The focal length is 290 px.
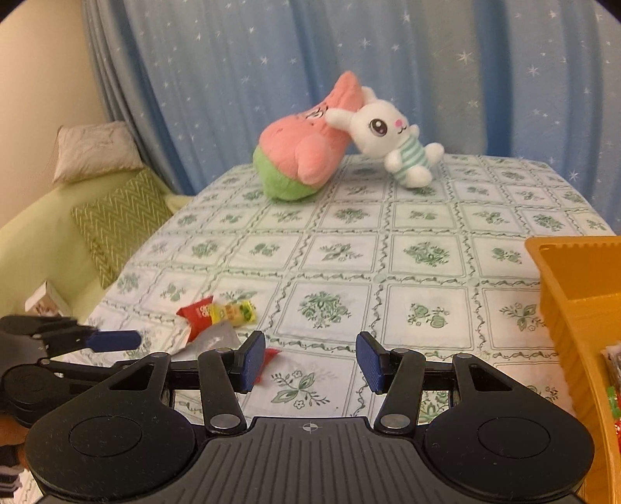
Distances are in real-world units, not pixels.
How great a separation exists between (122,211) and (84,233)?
0.645ft

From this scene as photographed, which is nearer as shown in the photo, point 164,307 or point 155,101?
point 164,307

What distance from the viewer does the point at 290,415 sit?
0.201m

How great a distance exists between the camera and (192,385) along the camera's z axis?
0.083 metres

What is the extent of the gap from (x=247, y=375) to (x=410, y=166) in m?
0.405

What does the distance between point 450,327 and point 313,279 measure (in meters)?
0.149

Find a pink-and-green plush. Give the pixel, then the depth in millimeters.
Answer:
(306, 154), 375 millimeters

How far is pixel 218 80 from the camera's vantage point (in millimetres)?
781

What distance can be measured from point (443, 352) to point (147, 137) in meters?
1.365

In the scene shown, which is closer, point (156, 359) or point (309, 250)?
point (156, 359)

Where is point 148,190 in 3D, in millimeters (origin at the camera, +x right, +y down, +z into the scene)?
(-673, -328, 1056)

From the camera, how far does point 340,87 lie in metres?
0.396

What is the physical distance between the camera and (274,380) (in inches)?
8.95

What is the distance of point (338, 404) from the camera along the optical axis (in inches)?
7.88

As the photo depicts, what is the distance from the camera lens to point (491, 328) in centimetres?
21.6

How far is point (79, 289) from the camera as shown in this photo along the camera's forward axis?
937 mm

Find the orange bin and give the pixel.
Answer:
[582,310]

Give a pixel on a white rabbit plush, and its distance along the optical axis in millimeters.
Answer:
(392, 135), 387 millimeters

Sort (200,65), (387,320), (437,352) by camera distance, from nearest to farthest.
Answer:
(437,352), (387,320), (200,65)

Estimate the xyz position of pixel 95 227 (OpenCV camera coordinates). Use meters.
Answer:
(-0.823, -0.158, 0.892)
